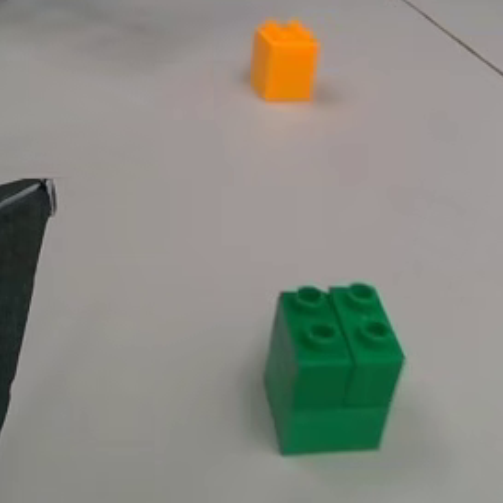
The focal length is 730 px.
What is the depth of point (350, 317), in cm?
21.1
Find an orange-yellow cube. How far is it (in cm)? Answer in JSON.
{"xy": [282, 48], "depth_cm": 41.7}
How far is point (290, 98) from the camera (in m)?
0.438
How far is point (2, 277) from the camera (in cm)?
8.2
